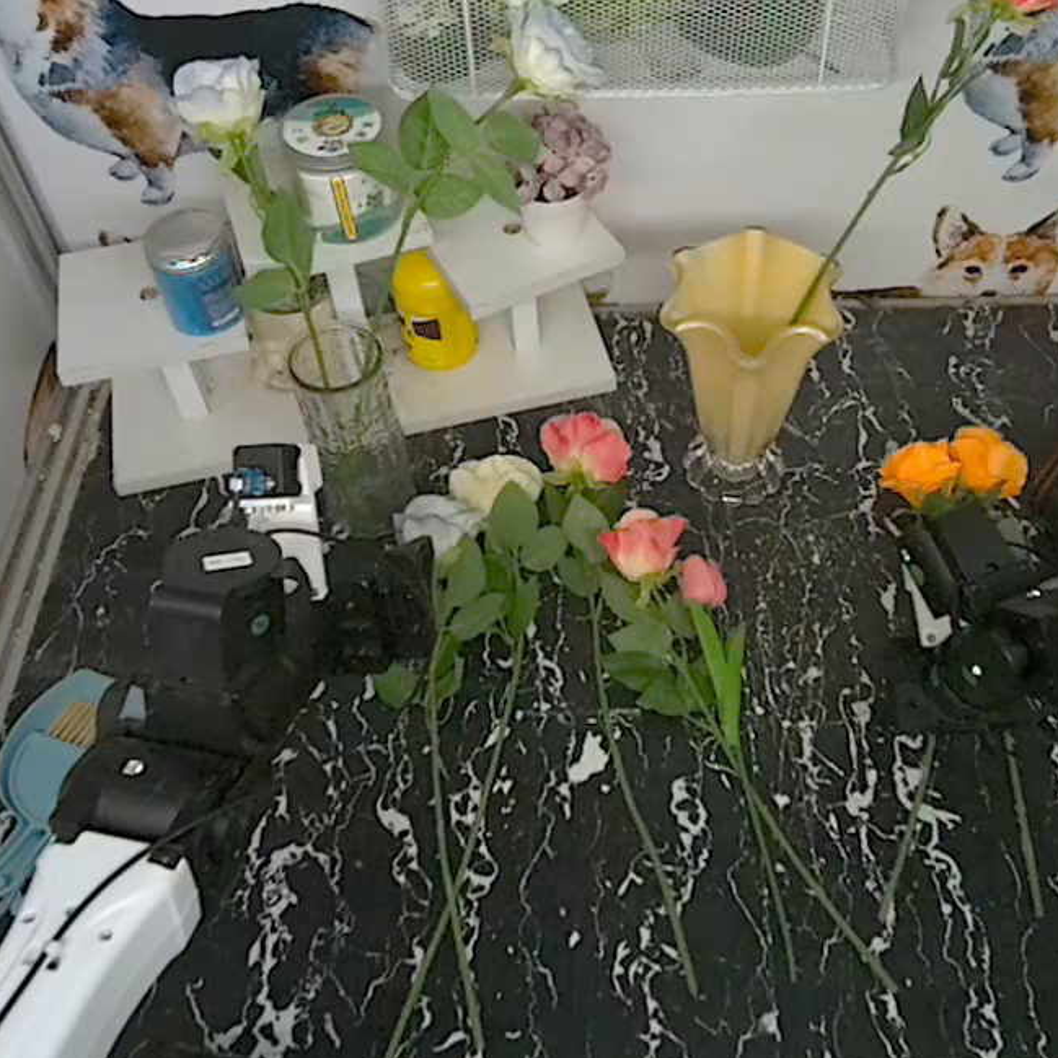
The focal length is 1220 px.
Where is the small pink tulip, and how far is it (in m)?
(706, 586), 0.995 m
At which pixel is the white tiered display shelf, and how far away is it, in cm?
(183, 401), 112.4 cm
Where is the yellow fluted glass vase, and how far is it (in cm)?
(752, 312), 101.8 cm
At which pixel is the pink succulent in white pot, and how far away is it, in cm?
(553, 194), 100.7 cm
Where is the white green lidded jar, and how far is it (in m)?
(341, 202), 0.935 m
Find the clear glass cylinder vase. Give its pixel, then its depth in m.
(349, 414), 0.989 m
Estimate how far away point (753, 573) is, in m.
1.046
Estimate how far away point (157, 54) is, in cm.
104.7
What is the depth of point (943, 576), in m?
0.786
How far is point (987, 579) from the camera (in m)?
0.764
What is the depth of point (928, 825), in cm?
90.1
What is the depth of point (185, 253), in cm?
95.0
